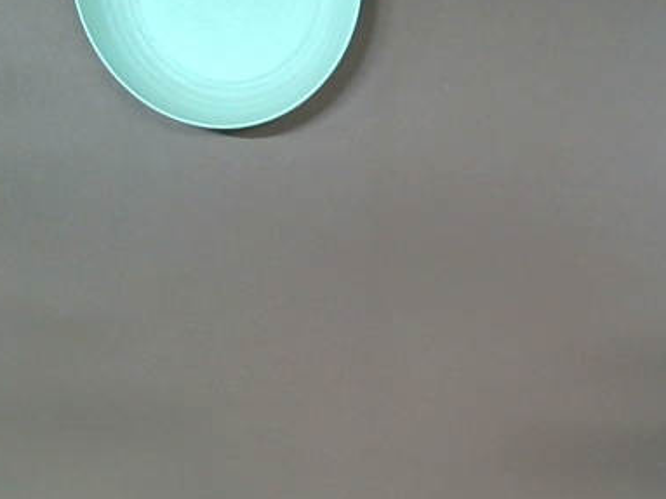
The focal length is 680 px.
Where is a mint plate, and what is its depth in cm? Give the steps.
Pixel: (214, 6)
Edges: (80, 18), (359, 18)
Size in the image = 359 - 80 = 279 px
Physical size ~ 21.8 cm
Distance from the camera = focal length * physical size / size in the image = 680 * 21.8 / 279 = 53.1 cm
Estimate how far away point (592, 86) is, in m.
0.54
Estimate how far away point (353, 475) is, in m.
0.61
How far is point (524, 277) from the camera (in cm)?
57.0
